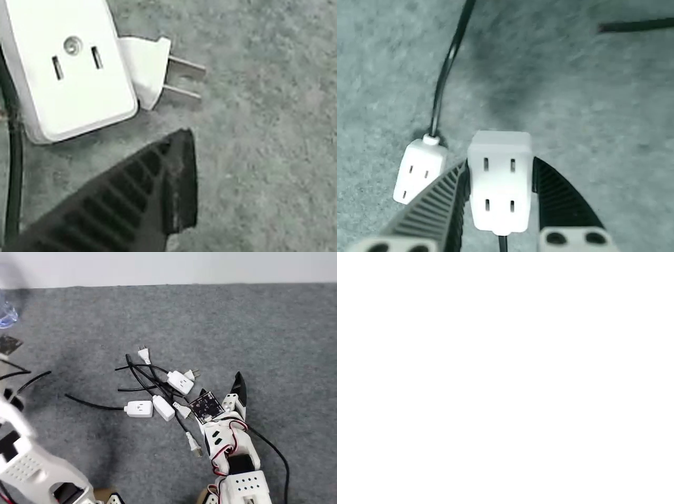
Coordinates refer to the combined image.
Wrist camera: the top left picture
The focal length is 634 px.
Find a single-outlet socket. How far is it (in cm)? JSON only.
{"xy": [68, 62], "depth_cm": 19.9}
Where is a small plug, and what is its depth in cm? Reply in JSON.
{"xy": [154, 71], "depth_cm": 22.0}
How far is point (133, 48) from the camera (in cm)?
22.1
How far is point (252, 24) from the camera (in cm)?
27.4
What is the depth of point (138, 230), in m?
0.102
